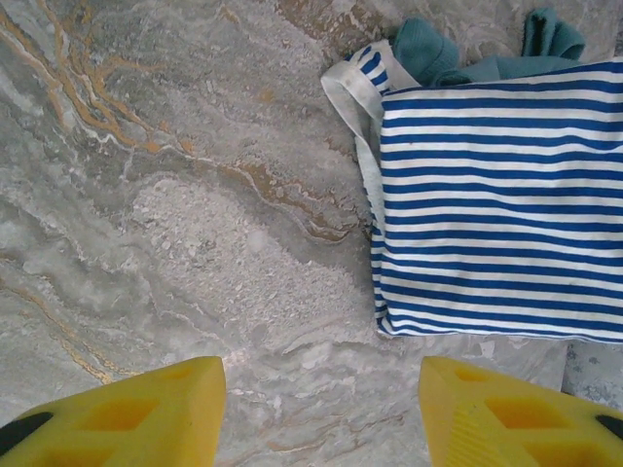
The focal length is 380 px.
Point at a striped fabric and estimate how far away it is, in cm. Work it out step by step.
Position in the image: (500, 242)
Opposite edges: (497, 83), (497, 333)
Size in pixels = 333 - 83 = 250 px
Real size ~ 13.9 cm
Depth = focal length * real size / size in pixels = 380 * 13.9 / 250 = 21.1 cm
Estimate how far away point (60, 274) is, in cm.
15.3
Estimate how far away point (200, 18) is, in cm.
16.6
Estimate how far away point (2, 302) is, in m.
0.14
